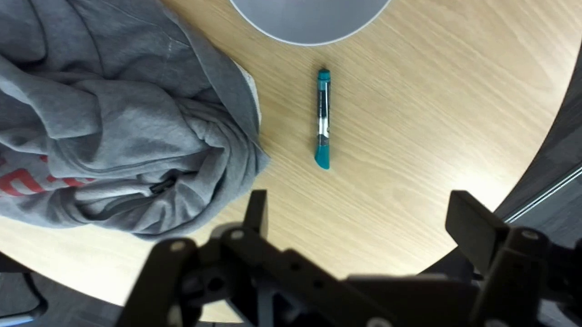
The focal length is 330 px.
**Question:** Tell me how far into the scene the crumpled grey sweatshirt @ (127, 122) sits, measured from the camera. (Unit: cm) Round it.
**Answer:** The crumpled grey sweatshirt @ (127, 122) sits about 34cm away.

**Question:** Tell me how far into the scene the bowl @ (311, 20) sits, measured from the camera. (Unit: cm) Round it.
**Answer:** About 33cm.

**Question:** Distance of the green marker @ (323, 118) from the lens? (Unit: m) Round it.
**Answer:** About 0.42m from the camera.

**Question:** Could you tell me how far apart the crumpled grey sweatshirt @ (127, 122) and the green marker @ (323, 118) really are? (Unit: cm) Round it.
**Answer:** Best guess: 22cm.

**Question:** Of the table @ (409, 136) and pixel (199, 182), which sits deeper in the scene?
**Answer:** the table @ (409, 136)

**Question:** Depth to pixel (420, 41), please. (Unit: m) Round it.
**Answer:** Looks like 0.38m.

